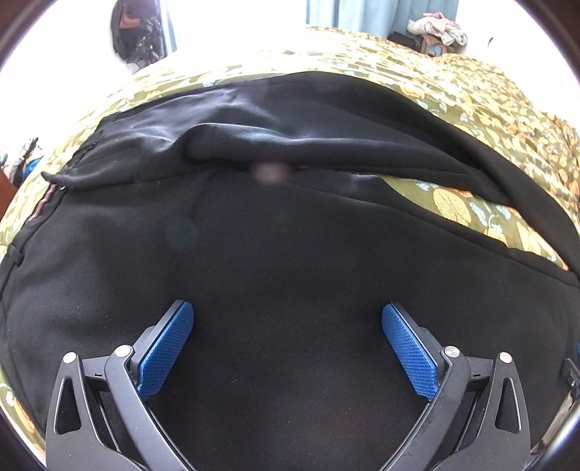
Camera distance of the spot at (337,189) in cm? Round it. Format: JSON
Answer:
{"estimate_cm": 13}
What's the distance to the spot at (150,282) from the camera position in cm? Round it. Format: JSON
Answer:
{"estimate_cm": 10}
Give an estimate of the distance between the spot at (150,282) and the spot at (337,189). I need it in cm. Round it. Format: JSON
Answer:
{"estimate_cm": 12}
